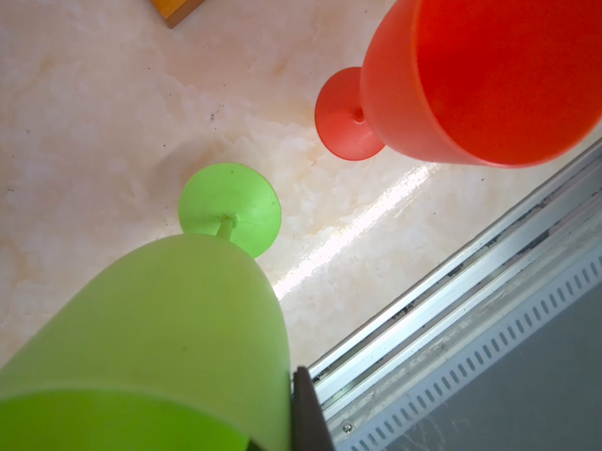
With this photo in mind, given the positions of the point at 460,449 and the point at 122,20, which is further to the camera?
the point at 460,449

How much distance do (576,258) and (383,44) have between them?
34.9 centimetres

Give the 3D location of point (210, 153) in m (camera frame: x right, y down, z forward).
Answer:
(-0.079, -0.058, 0.245)

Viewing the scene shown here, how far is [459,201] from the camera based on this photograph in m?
0.292

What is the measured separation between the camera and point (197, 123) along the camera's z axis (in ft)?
0.783

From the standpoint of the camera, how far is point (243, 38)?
23.2cm

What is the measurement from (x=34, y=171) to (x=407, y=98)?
0.927 feet

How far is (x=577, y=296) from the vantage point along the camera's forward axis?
335mm

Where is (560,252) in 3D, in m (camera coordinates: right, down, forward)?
(0.273, 0.026, 0.320)

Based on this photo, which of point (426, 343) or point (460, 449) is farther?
point (460, 449)

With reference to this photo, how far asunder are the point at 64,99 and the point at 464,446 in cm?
51.5

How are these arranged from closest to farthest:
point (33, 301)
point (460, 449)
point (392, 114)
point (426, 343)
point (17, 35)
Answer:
point (392, 114) < point (17, 35) < point (33, 301) < point (426, 343) < point (460, 449)

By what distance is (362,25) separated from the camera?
0.246m

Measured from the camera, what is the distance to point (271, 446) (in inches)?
2.30

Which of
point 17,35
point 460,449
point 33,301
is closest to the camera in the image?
point 17,35

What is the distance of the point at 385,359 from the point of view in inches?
12.33

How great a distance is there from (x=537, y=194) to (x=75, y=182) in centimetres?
43.5

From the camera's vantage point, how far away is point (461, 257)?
30.5 centimetres

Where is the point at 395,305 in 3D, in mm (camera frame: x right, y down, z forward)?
(95, 76, 302)

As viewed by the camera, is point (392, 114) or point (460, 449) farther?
point (460, 449)

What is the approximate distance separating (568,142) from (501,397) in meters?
0.338

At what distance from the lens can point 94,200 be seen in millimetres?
236

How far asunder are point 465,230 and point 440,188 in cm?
5.1
